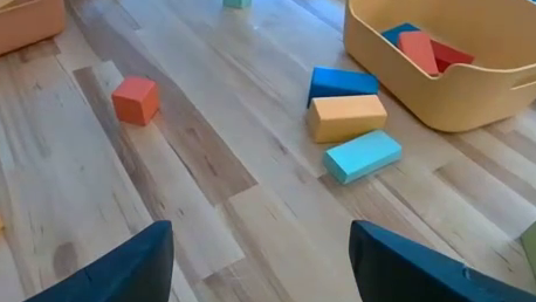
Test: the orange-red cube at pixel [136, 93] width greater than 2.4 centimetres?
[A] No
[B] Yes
B
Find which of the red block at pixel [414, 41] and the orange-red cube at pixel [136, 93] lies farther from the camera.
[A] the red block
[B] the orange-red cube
A
